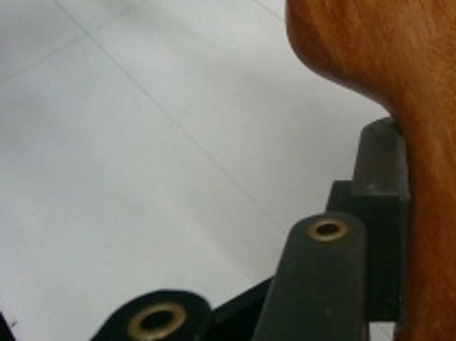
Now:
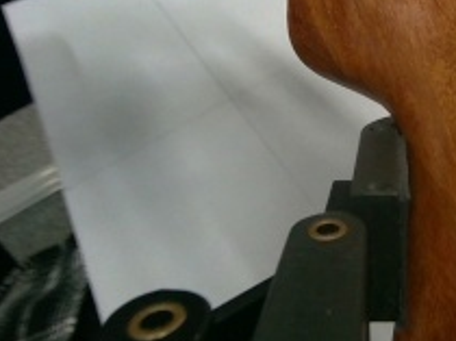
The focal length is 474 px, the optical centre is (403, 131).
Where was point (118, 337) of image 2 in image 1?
on the gripper
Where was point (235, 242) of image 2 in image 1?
[97, 160]
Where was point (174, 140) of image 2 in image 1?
[28, 76]
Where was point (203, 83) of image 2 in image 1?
[55, 20]
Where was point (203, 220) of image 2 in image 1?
[63, 145]
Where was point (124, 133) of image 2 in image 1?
out of view
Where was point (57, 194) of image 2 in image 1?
out of view
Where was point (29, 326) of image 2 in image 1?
out of view
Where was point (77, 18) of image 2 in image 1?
out of view
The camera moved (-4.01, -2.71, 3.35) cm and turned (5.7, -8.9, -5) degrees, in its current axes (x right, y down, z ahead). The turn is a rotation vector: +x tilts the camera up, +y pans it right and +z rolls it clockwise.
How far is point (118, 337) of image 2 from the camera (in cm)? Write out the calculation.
In image 1: it moves with the camera, so can't triangulate
Depth ≈ 5.2 cm
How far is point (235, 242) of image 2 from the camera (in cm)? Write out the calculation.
In image 1: (97, 160)
Lens distortion: small
Corrected for the turn = (97, 160) rotated by (-5.7, 8.9, 5) degrees = (187, 182)
Shift in y = 182 - 242 = -60 px
Pixels from centre = 182 - 131 = 51 px
Depth = (focal length × move down - pixels from centre × move ahead) / shift = (474 × (-2.71) - 51 × 3.35) / (-60) = (-1284.54 - 170.85) / (-60) = -1455.39 / (-60) = 24.3 cm
